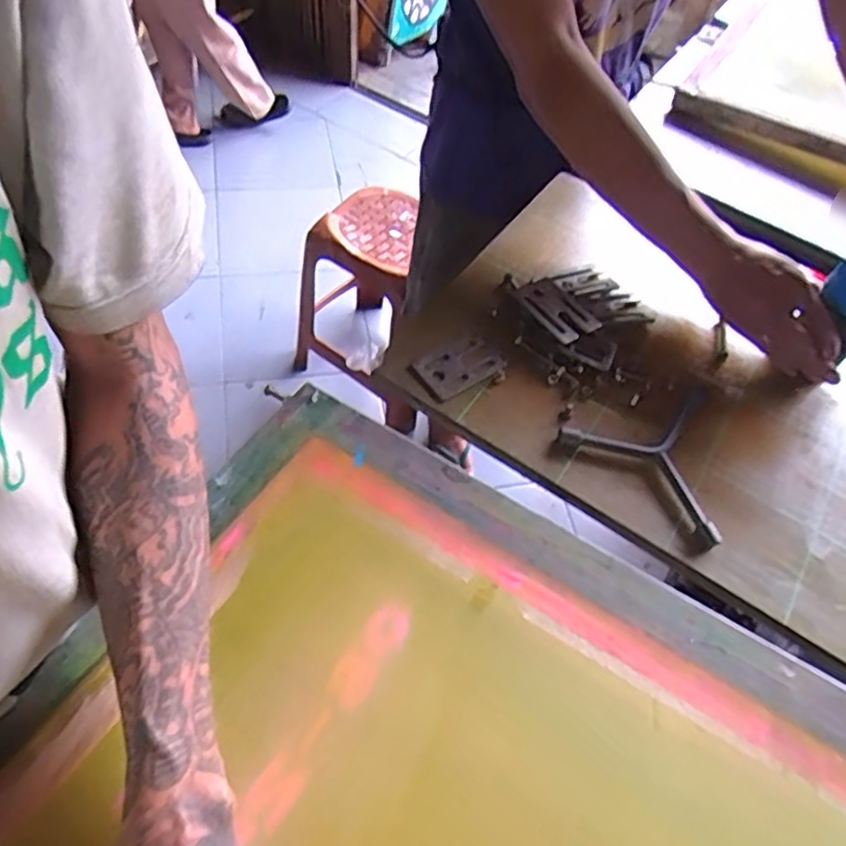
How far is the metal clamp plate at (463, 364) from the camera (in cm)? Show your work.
Edge pixels: (421, 385), (495, 347)
Physical size ≈ 7.9 cm
Apparent size = √((495 - 421)² + (385 - 347)²) = 83 px
Focal length ≈ 660 px
Distance = focal length × physical size / apparent size = 660 × 7.9 / 83 = 62.8 cm
